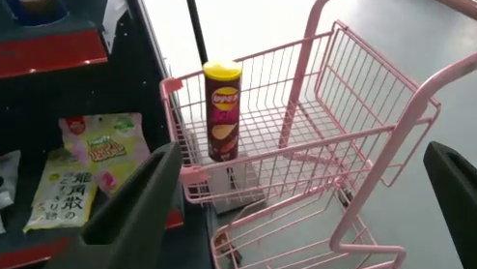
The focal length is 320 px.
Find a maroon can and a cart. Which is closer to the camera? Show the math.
Maroon can: pixel (222, 111), depth ≈ 60.2 cm
Cart: pixel (423, 96), depth ≈ 48.4 cm
Comparison: 48.4 < 60.2
Answer: cart
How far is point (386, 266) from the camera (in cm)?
102.0
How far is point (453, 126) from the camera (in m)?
1.71
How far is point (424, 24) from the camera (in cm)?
260.8
